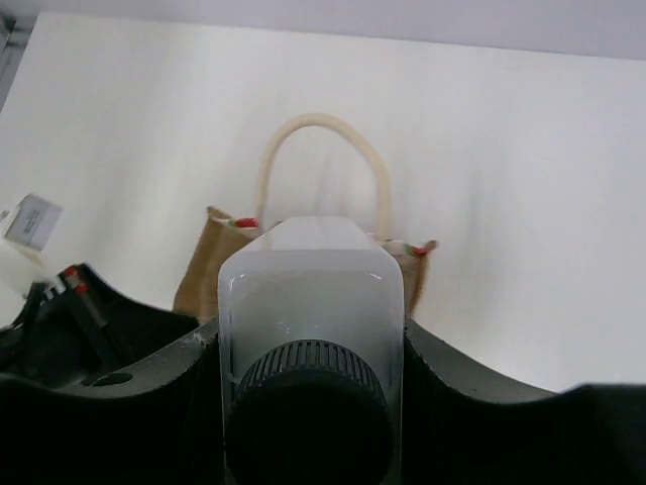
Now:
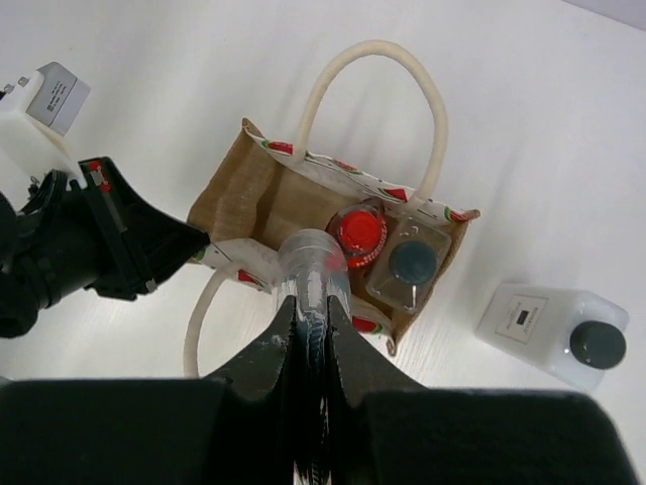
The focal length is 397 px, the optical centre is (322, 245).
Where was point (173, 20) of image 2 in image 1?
[149, 138]
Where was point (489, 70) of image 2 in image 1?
[433, 117]
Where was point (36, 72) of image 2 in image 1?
[16, 205]
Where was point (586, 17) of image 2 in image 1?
[508, 56]
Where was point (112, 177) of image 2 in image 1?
[89, 279]
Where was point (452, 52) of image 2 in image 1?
[396, 110]
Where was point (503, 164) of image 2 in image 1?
[468, 196]
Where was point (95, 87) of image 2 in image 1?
[89, 208]
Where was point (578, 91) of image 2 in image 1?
[520, 117]
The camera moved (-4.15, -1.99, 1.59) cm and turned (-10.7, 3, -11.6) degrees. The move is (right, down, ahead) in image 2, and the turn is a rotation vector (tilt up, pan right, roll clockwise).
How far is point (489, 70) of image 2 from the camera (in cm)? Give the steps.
Match in image 1: (433, 117)
Lens distortion: small
Corrected for the turn = (433, 117) rotated by (10.7, -3, 11.6) degrees = (451, 58)
Shift in x = 451 − 489 = -38 px
Pixels from centre = 451 − 322 = 129 px
Depth = (focal length × move right − pixels from centre × move ahead) / shift = (397 × (-4.15) − 129 × 1.59) / (-38) = (-1647.55 − 205.11) / (-38) = -1852.66 / (-38) = 48.8 cm
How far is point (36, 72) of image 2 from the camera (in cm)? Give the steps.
Match in image 1: (16, 205)
Lens distortion: small
Corrected for the turn = (16, 205) rotated by (10.7, -3, 11.6) degrees = (-13, 54)
Shift in x = -13 − 36 = -49 px
Pixels from centre = -13 − 322 = -335 px
Depth = (focal length × move right − pixels from centre × move ahead) / shift = (397 × (-4.15) − (-335) × 1.59) / (-49) = (-1647.55 − (-532.65)) / (-49) = -1114.9 / (-49) = 22.8 cm
